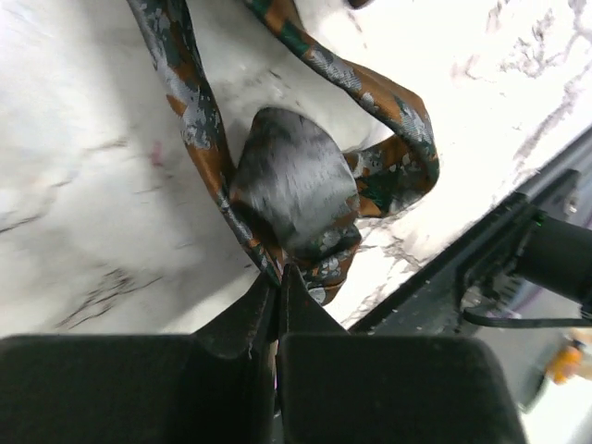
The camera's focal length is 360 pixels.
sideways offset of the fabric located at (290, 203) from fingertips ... right: 0.004 meters
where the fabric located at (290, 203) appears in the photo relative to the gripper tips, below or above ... above
